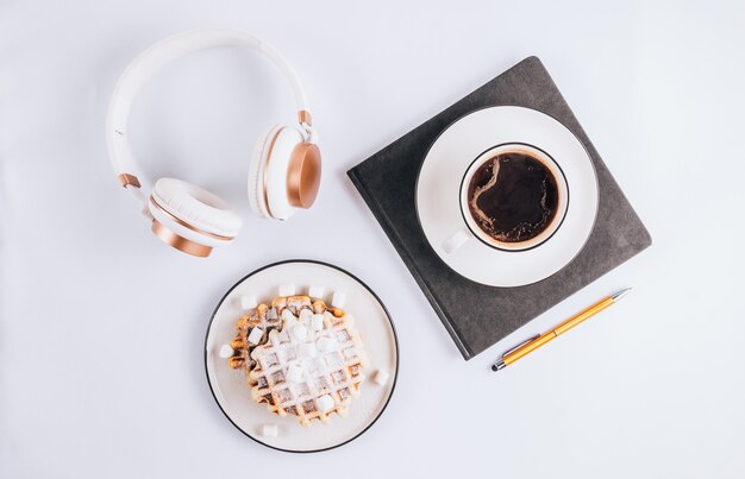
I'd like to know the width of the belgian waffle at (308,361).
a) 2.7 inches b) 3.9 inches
b) 3.9 inches
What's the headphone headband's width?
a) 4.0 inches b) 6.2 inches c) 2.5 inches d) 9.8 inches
b) 6.2 inches
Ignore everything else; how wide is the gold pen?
0.3 inches
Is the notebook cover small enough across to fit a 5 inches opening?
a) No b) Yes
a) No
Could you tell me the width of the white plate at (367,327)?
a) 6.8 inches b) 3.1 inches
a) 6.8 inches
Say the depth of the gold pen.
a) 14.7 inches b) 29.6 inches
b) 29.6 inches
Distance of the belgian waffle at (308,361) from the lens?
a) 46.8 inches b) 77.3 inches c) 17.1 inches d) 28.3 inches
d) 28.3 inches
